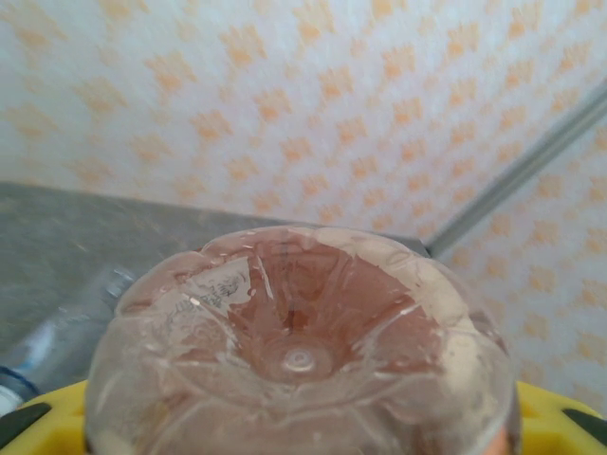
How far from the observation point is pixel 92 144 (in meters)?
0.509

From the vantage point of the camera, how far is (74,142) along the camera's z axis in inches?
19.75

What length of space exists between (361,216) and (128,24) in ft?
1.768

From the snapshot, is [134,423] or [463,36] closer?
[134,423]

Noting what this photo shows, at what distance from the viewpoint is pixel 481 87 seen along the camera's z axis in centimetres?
60.2

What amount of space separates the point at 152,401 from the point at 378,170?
26.57 inches

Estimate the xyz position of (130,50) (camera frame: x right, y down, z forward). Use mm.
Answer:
(-197, -208, 432)

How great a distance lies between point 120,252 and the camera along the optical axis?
0.520 meters

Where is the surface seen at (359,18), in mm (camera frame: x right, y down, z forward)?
(77, -265, 468)

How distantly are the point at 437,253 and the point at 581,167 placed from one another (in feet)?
1.152

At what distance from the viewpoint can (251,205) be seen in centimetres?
68.1

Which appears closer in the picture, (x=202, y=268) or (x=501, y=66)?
(x=202, y=268)

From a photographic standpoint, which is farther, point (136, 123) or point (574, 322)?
point (574, 322)

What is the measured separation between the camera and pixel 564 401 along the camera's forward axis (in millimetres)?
65

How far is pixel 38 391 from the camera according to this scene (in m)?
0.355

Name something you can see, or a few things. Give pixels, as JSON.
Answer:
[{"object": "brown-tinted bottle", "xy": [299, 351]}]

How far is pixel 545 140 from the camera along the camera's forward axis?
73.3 cm

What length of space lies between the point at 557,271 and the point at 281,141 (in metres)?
0.580
